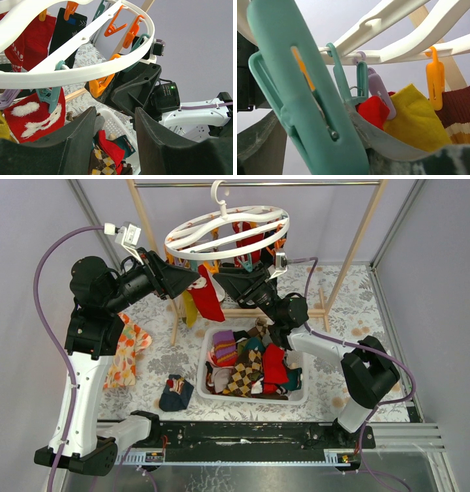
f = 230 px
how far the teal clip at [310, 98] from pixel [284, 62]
1.5cm

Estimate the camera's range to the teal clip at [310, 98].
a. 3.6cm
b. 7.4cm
b

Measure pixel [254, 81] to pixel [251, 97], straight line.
1.9cm

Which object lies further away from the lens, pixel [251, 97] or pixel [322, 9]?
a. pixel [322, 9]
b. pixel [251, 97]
a

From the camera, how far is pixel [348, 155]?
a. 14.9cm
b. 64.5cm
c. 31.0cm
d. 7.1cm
d

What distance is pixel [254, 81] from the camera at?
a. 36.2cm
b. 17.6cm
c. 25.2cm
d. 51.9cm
c

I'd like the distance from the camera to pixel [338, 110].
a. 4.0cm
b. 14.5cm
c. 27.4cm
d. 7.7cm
d

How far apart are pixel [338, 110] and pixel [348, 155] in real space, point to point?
1.5cm

